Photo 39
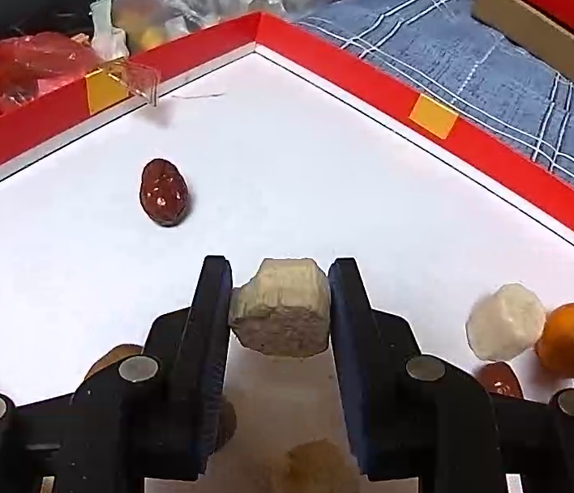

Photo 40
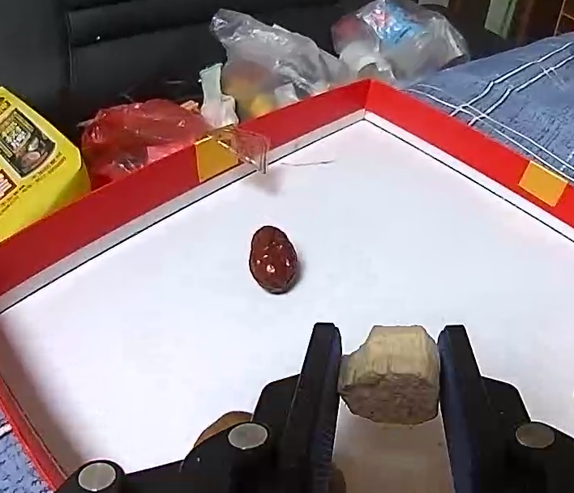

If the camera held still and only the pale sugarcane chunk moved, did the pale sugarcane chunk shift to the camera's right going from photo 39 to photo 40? yes
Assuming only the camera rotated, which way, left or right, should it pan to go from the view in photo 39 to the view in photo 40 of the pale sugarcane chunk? left
